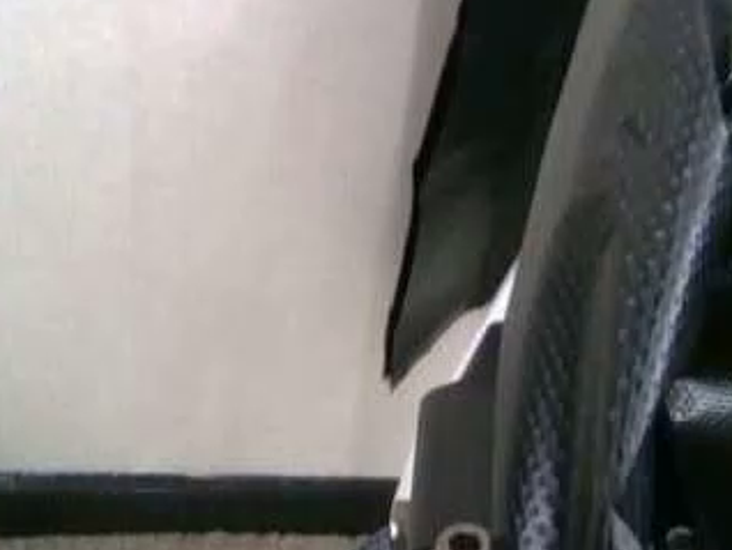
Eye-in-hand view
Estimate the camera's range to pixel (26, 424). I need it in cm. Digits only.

51.4

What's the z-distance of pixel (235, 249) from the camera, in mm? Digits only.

469

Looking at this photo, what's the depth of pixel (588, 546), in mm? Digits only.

84

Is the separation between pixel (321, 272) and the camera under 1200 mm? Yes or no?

Yes.

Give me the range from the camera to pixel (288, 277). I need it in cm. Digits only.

48.3

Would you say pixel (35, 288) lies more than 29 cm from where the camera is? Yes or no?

Yes.

